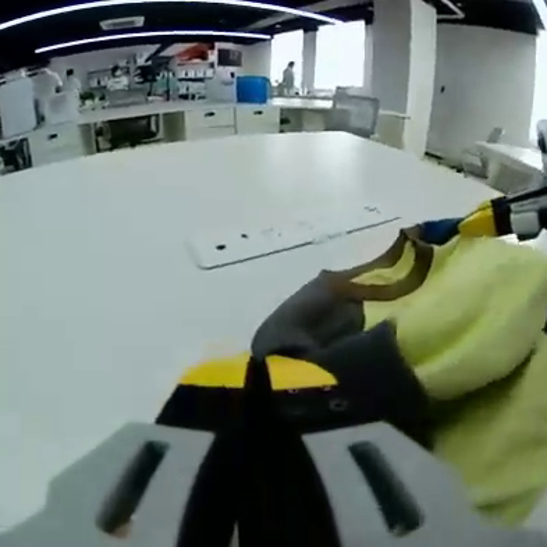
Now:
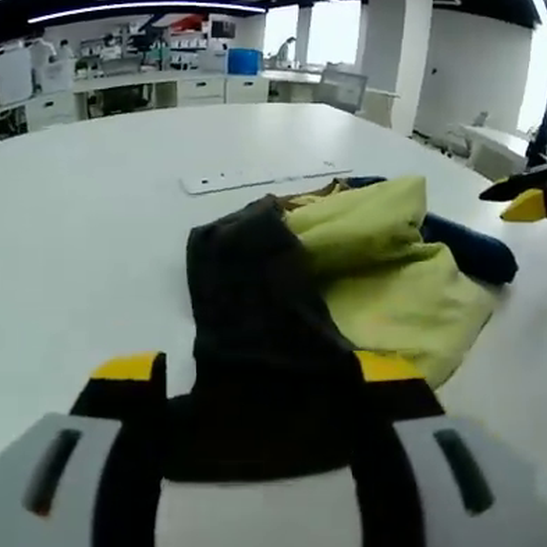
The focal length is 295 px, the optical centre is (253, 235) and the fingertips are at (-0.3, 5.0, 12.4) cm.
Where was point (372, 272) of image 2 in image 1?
[486, 394]
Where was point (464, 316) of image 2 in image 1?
out of view
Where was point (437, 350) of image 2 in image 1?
[540, 475]
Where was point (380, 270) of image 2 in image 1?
[494, 390]
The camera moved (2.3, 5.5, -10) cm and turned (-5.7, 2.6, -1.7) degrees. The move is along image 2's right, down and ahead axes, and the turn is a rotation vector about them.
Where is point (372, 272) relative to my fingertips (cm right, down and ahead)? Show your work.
In image 1: (486, 394)
Lens distortion: too large to triangulate
Estimated depth: about 24.0 cm
Right of the camera: about 10.4 cm
Down from the camera: about 3.2 cm
From the fingertips = (right, down, depth) - fingertips = (10.4, 3.2, 24.0) - (-0.3, 5.0, 12.4) = (10.7, -1.8, 11.6) cm
Would the fingertips close on that exact spot? no
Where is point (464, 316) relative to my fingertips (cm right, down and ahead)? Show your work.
In image 1: out of view, so can't triangulate
Estimated depth: about 19.7 cm
Right of the camera: about 18.0 cm
Down from the camera: about 7.0 cm
From the fingertips = (right, down, depth) - fingertips = (18.0, 7.0, 19.7) - (-0.3, 5.0, 12.4) = (18.3, 2.0, 7.3) cm
Would the fingertips close on that exact spot? no
